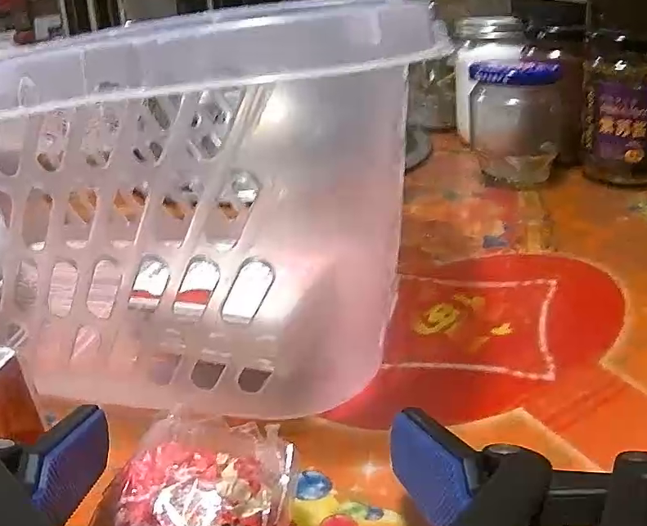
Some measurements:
Q1. At what distance from the camera does point (352, 407) appear, in centimetres?
A1. 21.3 centimeters

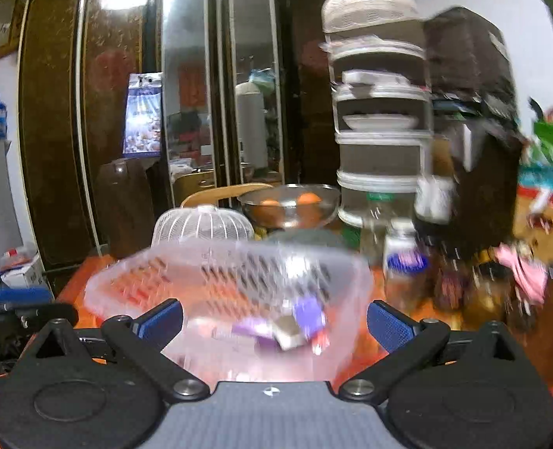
Q2. At what distance from the camera does point (67, 190) appear, in centimetres?
A2. 102.0 centimeters

